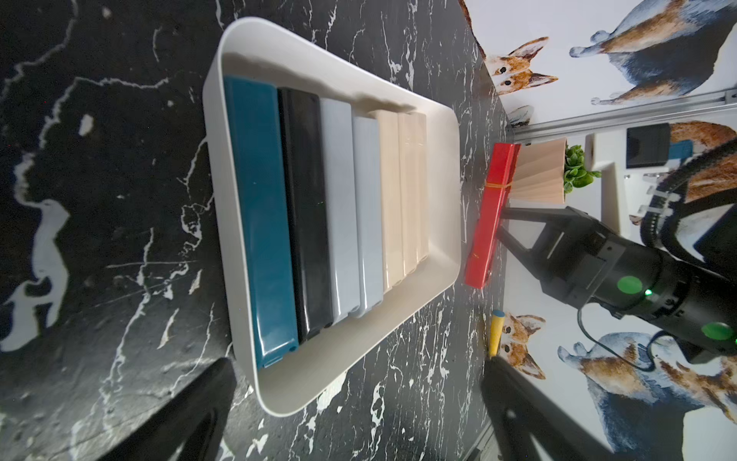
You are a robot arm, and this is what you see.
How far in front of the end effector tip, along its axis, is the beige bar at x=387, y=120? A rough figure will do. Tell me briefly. About 14 cm.
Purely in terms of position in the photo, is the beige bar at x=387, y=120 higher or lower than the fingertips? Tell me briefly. In the photo, the beige bar at x=387, y=120 appears higher than the fingertips.
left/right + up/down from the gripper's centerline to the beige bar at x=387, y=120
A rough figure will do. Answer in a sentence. The move is 2 cm right and 7 cm up.
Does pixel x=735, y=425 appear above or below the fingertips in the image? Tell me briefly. In the image, pixel x=735, y=425 is below the fingertips.
